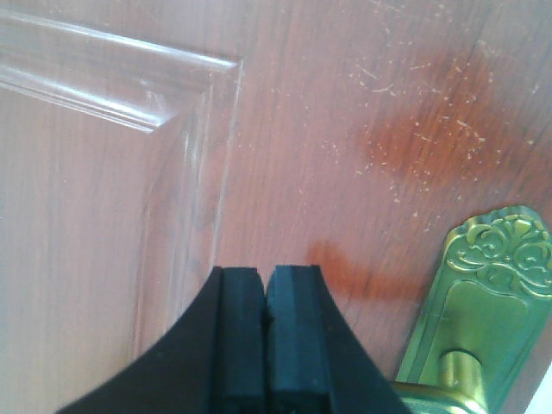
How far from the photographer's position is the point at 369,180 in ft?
0.62

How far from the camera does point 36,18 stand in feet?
0.69

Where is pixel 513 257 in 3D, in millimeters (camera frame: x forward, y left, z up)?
(167, -96, -27)

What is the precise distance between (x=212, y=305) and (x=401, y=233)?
0.12 metres

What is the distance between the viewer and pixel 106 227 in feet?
0.82

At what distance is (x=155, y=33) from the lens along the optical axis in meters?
0.19

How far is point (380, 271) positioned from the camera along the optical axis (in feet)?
0.66

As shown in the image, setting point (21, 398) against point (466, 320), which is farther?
point (21, 398)

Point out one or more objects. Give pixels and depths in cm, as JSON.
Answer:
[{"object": "brass handle plate", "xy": [486, 293], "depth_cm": 17.5}]

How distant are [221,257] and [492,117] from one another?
14.4cm

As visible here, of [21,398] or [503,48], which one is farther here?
[21,398]

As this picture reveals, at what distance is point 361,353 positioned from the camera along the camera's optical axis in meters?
0.08

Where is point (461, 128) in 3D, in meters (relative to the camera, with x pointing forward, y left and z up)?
(0.169, -0.077, 0.023)

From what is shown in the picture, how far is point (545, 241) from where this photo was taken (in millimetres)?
165

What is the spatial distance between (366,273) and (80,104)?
16.7cm

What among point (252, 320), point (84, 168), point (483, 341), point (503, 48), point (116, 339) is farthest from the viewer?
point (116, 339)

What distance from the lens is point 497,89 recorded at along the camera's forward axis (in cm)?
15.8

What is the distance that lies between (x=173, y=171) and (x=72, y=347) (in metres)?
0.16
